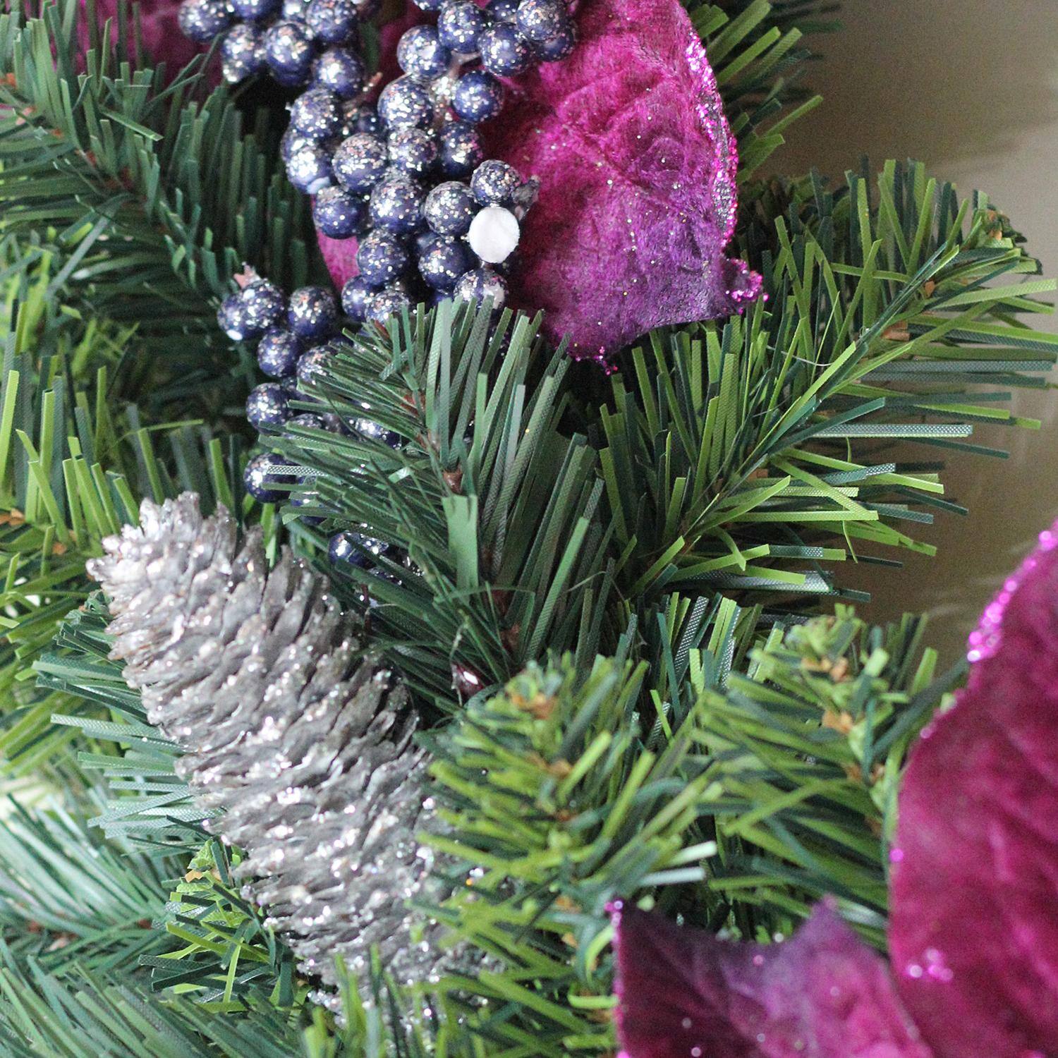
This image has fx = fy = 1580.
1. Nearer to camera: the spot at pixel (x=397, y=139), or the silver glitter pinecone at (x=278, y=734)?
silver glitter pinecone at (x=278, y=734)
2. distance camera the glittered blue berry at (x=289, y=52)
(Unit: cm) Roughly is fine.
34
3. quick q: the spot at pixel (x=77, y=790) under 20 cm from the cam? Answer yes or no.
No.
